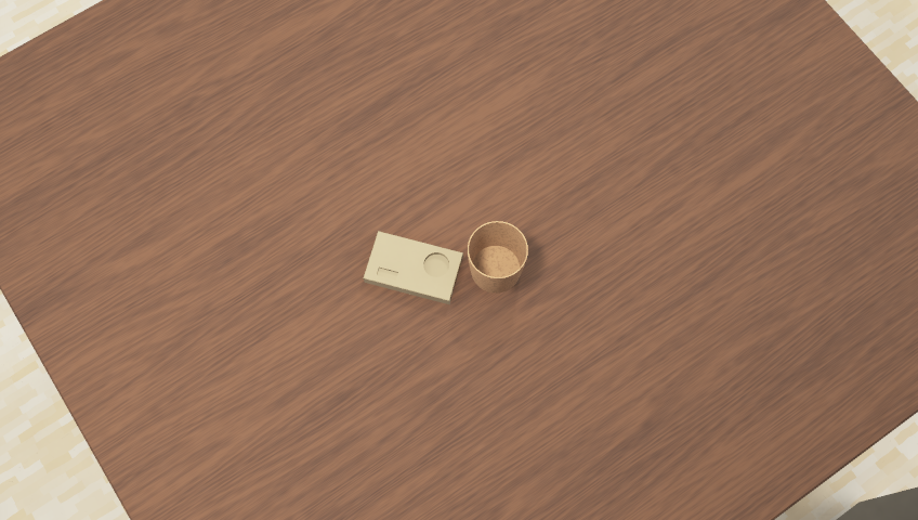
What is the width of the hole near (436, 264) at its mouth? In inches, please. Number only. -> 0.9
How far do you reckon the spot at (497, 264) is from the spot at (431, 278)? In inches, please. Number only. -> 2.5
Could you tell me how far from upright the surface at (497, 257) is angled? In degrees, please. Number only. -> 90
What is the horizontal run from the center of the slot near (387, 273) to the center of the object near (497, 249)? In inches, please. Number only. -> 3.9
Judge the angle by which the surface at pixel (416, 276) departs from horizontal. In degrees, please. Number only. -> 0
